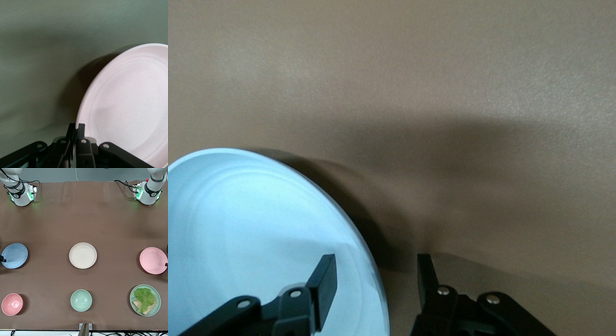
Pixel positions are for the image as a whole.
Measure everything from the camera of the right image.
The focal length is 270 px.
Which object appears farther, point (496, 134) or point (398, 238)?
point (398, 238)

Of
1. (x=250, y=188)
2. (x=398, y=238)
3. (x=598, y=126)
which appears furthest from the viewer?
(x=250, y=188)

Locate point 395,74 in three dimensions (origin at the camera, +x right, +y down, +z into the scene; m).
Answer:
(0.001, -0.054, 0.154)

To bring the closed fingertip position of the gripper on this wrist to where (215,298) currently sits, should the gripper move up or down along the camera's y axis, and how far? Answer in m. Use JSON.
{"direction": "down", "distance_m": 0.047}

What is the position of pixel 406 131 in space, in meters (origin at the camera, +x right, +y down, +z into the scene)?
(0.008, -0.022, 0.157)

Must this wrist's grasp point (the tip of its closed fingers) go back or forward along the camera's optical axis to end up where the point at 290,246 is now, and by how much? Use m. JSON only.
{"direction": "forward", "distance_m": 0.029}

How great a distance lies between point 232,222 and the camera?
20.6 centimetres

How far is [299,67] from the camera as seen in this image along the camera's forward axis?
174 millimetres

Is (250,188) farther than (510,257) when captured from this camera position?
Yes

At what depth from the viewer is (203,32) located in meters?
0.196

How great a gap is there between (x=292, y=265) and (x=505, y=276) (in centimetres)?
14.4

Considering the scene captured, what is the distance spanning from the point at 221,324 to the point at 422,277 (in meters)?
0.083

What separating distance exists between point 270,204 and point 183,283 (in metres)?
0.111

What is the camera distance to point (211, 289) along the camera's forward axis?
0.724ft

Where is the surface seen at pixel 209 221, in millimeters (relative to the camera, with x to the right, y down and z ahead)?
(-144, 41, 210)

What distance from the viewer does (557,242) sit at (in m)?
0.139

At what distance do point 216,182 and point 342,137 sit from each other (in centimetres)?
10.4

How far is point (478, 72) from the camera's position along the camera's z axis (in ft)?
0.459

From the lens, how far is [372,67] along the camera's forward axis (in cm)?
15.8

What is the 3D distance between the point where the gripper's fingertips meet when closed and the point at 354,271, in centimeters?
1.9

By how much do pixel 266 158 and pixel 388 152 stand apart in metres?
0.072

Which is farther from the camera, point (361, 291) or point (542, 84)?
point (361, 291)

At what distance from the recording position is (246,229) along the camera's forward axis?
0.204 metres

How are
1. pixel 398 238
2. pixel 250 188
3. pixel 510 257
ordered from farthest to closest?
1. pixel 250 188
2. pixel 398 238
3. pixel 510 257

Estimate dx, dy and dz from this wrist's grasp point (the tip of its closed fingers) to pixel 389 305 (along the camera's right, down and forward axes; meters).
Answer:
(0.008, 0.030, 0.014)

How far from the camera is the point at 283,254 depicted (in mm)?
196

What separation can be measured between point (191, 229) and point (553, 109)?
26.3cm
